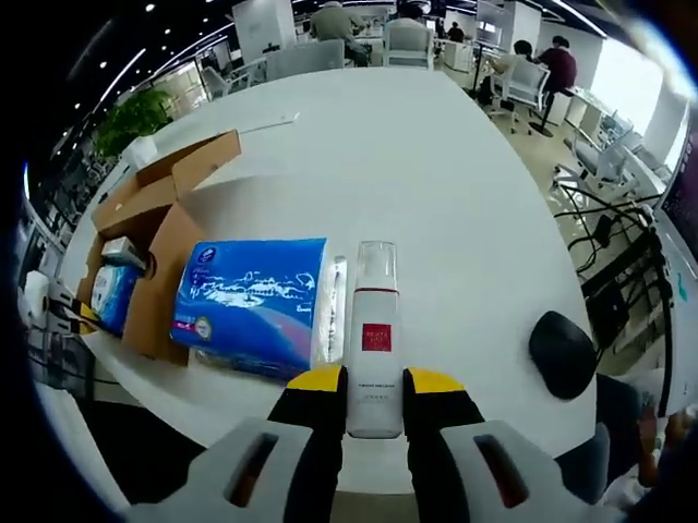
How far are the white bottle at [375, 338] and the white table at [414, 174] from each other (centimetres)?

Close to 25.4 centimetres.

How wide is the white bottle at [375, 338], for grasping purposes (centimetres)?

I'd estimate 2.4 centimetres.

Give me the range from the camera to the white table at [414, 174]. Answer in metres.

Roughly 0.293 metres from the viewpoint.

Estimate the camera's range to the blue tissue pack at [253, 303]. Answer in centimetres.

14.2 centimetres.

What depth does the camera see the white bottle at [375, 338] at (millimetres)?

Its depth is about 107 millimetres.

